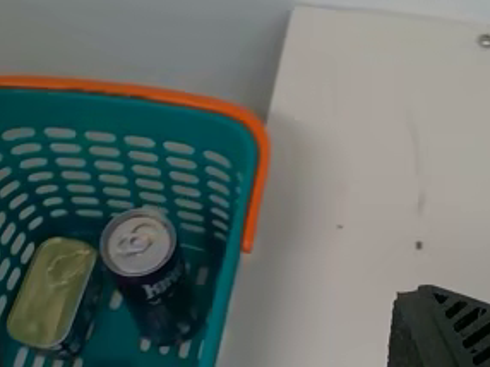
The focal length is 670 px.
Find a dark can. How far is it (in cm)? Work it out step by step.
Pixel: (139, 247)
Endpoints: (120, 289), (184, 264)
Apparent size = √((184 − 120)² + (289 − 264)²) = 69 px
True size ≈ 5.0 cm
Depth = focal length × true size ÷ apparent size = 670 × 5.0 ÷ 69 = 48.6 cm
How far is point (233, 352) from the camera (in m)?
0.455
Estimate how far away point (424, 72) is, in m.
0.553
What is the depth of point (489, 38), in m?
0.565
